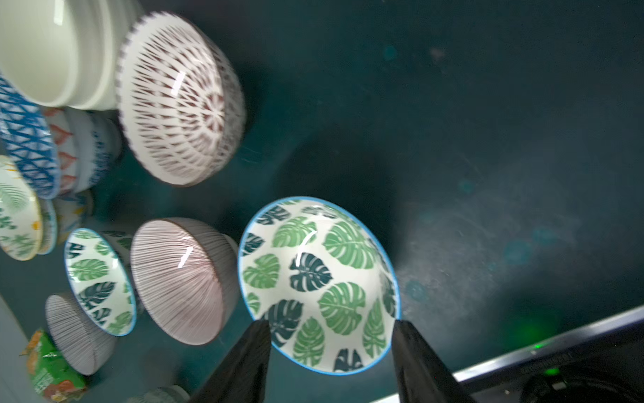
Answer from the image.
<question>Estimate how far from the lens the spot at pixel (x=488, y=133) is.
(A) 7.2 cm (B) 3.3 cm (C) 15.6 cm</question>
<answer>C</answer>
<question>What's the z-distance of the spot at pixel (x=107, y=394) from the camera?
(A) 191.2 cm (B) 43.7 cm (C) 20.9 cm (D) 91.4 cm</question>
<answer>B</answer>
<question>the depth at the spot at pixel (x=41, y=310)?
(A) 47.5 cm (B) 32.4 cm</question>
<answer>A</answer>
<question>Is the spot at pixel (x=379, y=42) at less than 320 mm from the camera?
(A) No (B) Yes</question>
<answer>B</answer>
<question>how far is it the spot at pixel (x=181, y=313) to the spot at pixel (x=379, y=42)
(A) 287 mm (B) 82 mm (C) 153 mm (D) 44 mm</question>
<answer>A</answer>
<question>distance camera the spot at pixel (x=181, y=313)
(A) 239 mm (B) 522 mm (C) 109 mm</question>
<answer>A</answer>
